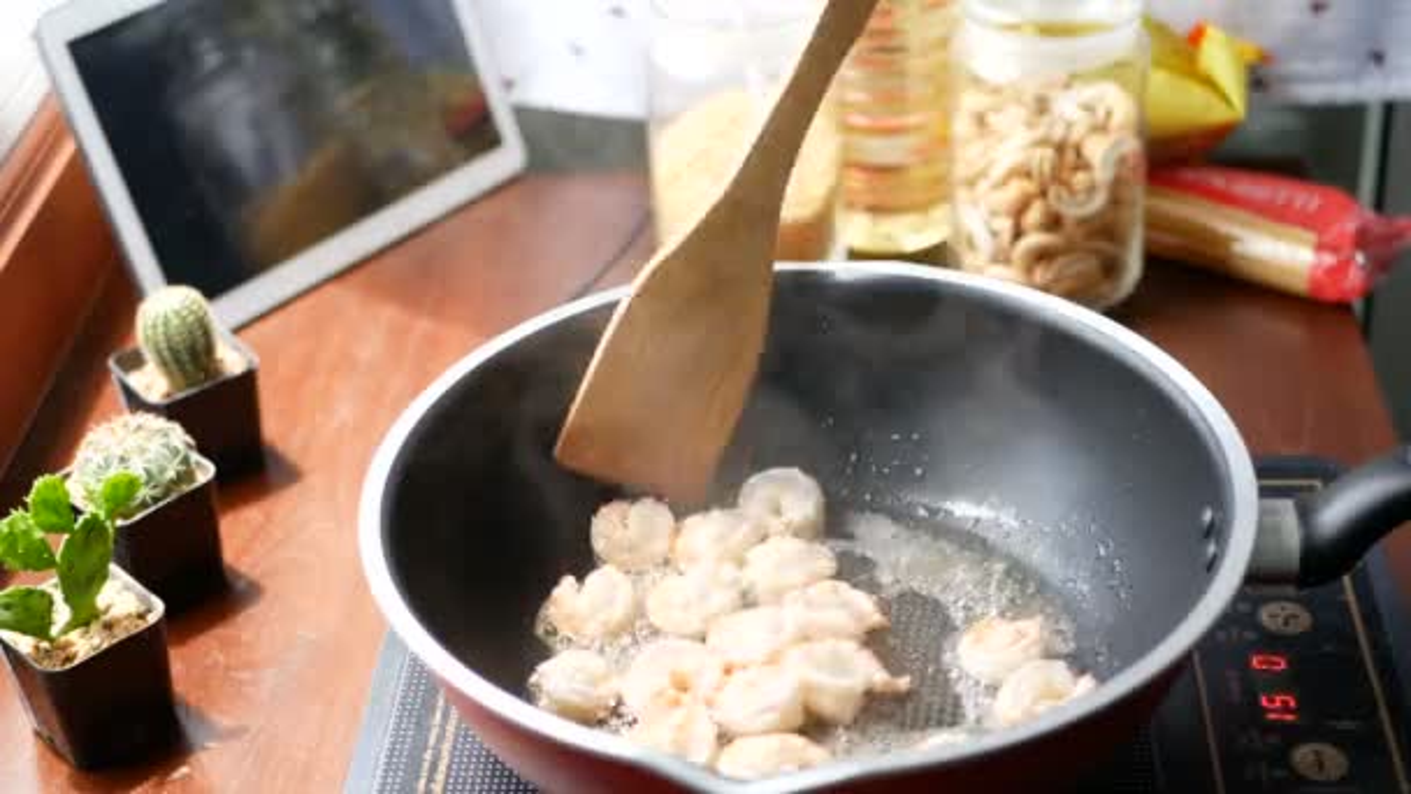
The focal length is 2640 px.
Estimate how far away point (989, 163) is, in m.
1.055
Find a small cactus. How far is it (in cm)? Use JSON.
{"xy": [135, 456], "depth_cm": 92.1}
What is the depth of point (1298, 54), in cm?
114.6
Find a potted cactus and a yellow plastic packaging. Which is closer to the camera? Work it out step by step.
Potted cactus: at (156, 507), depth ≈ 92.2 cm
Yellow plastic packaging: at (1194, 89), depth ≈ 110.9 cm
Depths: 92.2 < 110.9
Closer to the camera: potted cactus
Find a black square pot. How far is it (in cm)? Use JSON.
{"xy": [177, 544], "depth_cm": 93.5}
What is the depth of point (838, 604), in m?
0.921
